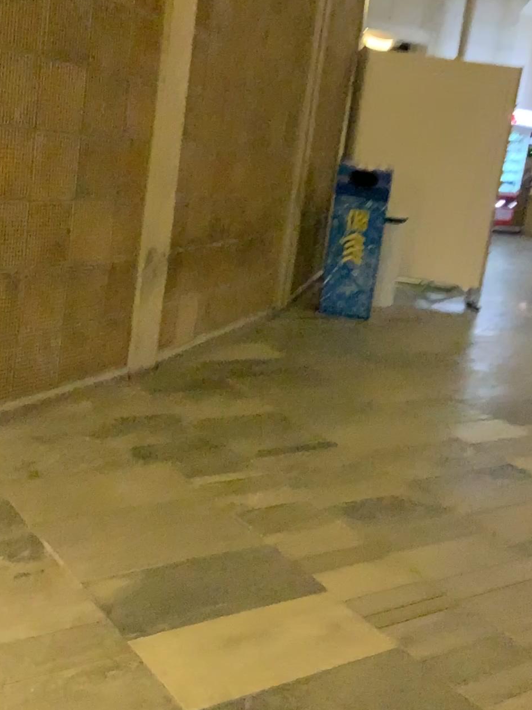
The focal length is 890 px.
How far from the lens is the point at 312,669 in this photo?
206 cm

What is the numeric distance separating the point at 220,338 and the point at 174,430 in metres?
1.42

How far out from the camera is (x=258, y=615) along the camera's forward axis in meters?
2.26

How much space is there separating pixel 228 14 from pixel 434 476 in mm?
2406

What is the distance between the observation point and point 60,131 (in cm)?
324

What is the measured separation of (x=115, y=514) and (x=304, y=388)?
1.68 metres

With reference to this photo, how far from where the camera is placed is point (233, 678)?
200 cm

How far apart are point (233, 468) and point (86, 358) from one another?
0.93m

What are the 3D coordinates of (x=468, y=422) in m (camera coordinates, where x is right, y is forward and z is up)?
(0.92, 4.07, -0.30)

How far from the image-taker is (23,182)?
10.3ft

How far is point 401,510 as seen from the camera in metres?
3.01

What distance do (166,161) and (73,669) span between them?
2437 mm

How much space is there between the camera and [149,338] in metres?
4.12

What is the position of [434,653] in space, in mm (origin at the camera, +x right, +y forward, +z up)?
(406, 2192, -714)

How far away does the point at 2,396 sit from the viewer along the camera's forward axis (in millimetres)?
3330

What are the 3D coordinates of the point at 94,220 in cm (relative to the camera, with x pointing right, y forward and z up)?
(-69, 355, 54)

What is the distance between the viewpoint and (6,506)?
264 centimetres
